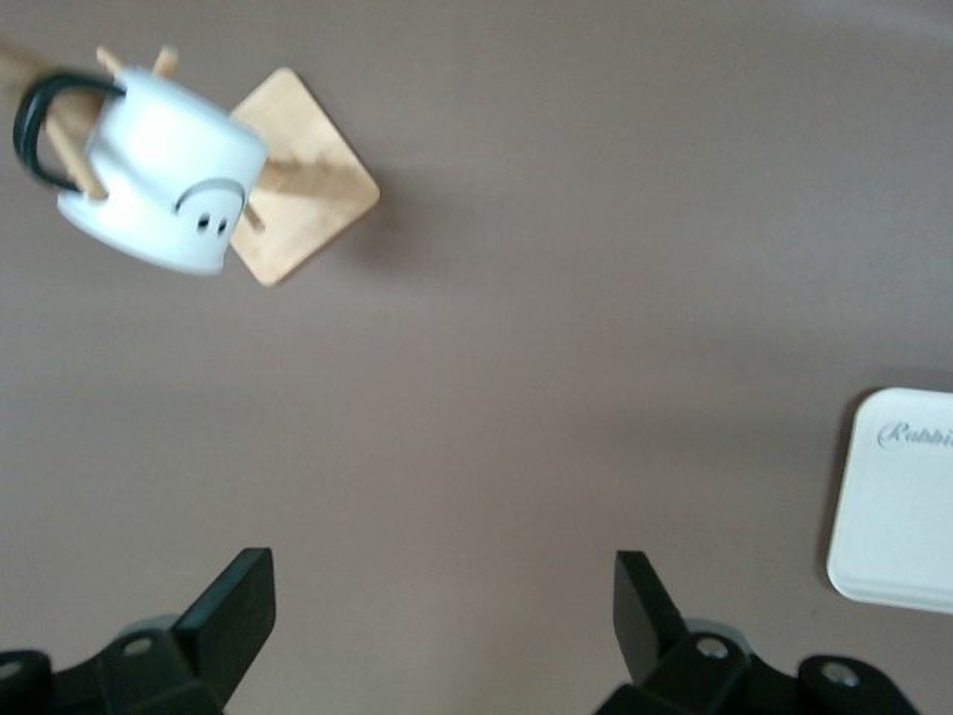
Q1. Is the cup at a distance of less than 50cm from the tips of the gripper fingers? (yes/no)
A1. Yes.

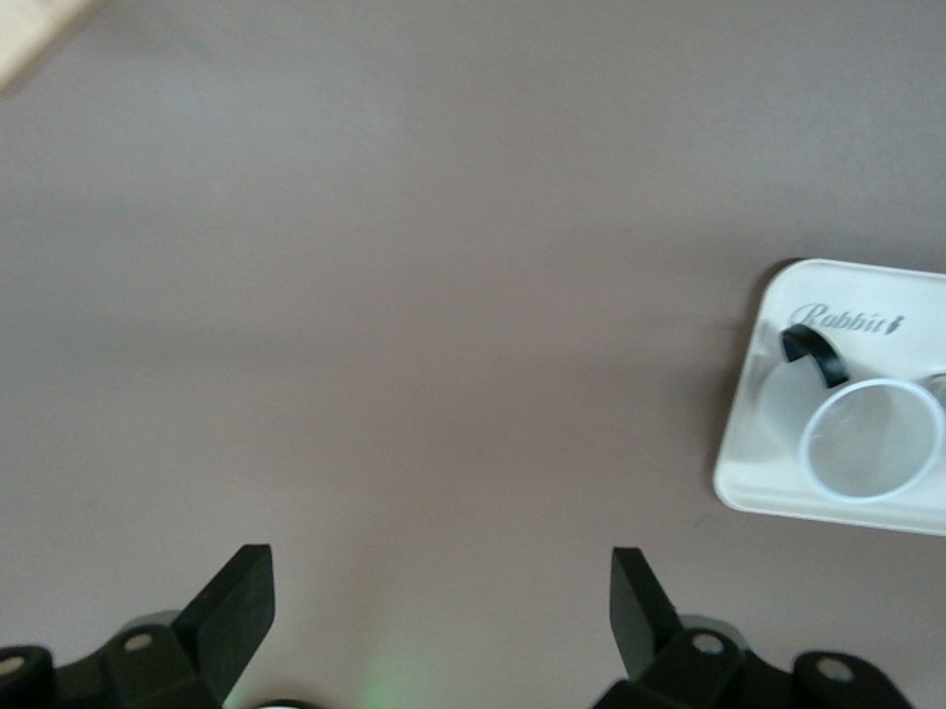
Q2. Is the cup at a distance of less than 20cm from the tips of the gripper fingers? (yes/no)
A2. No.

